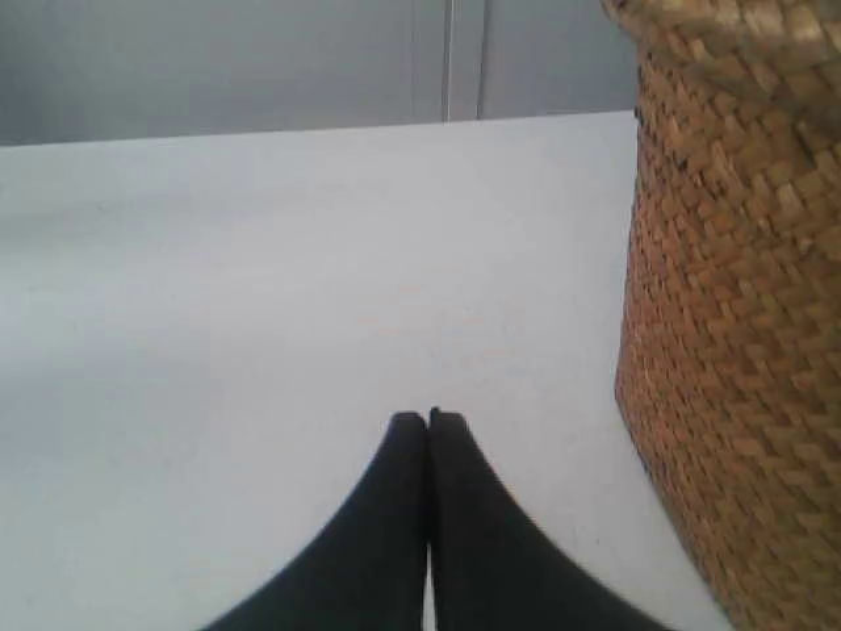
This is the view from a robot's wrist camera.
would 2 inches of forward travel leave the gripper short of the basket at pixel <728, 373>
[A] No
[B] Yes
B

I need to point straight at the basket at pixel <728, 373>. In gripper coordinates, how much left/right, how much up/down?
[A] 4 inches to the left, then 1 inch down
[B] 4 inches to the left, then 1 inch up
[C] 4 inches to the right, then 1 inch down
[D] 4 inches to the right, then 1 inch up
C

